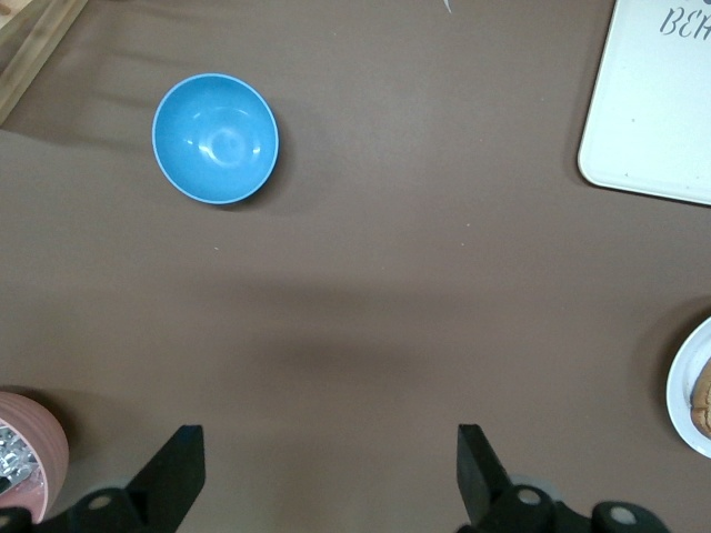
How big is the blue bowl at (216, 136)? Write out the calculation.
Actual size ≈ 13.6 cm
Edge pixels: (215, 73), (215, 203)
Size in the image = 203 − 73 = 130 px
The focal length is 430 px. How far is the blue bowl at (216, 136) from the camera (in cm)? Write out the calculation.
Depth = focal length × actual size / size in the image = 430 × 13.6 / 130 = 45.0 cm
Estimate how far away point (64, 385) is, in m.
0.556
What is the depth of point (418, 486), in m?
0.585
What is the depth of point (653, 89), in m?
0.497
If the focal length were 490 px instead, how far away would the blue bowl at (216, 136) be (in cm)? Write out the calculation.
Depth = focal length × actual size / size in the image = 490 × 13.6 / 130 = 51.3 cm
